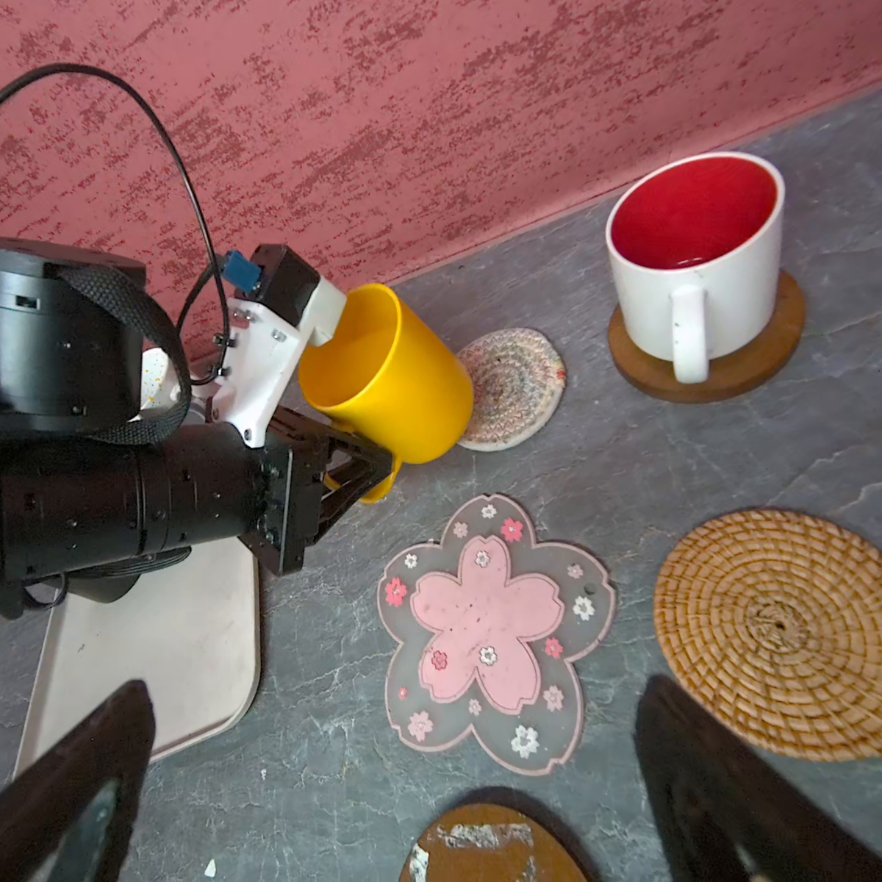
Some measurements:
How far left/right must the TCP travel to sit in line with the cream coaster at pixel <517, 389>? Report lengths in cm. Roughly is fine. Right by 10 centimeters.
How much more must the gripper move forward for its fingers to be level with the cream coaster at pixel <517, 389>? Report lengths in cm. Roughly is fine. 29 centimeters.
How far does the hand need to go straight ahead to be even with the tilted yellow mug at pixel <395, 375>? Report lengths in cm. Roughly is fine. 20 centimeters.
